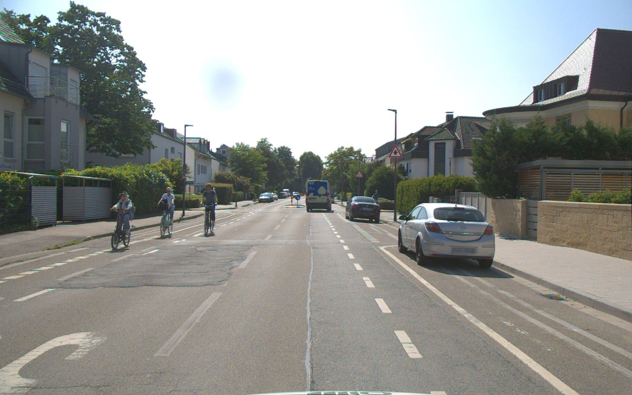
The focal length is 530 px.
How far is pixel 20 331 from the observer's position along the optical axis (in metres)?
5.83

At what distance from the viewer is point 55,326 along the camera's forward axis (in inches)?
234

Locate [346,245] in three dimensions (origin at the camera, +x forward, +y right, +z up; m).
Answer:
(15.43, 0.74, -1.42)

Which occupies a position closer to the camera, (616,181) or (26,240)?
(26,240)

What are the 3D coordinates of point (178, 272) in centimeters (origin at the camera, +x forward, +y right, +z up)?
(1027, -276, -143)

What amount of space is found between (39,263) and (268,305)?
7060mm

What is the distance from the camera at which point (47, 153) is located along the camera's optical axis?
2870 centimetres

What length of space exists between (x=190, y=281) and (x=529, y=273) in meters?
6.72

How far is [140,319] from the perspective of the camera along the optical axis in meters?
6.26

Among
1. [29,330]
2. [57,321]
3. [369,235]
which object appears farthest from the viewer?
[369,235]

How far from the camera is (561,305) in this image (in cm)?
806

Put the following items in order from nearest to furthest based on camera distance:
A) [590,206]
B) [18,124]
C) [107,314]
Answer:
[107,314]
[590,206]
[18,124]

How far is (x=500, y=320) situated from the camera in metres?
6.67

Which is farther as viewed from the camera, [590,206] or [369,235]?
[369,235]

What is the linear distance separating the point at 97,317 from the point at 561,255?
1081cm

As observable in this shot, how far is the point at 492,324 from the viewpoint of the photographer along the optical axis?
254 inches

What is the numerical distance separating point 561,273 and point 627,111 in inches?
1027

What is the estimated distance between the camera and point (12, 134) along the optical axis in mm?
27852

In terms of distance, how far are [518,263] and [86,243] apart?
1236 centimetres

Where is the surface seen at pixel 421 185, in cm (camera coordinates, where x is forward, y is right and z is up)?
(3392, 638, 52)

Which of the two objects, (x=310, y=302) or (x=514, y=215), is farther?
(x=514, y=215)

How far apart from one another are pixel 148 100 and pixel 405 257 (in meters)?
35.5

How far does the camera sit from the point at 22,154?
28.5 metres
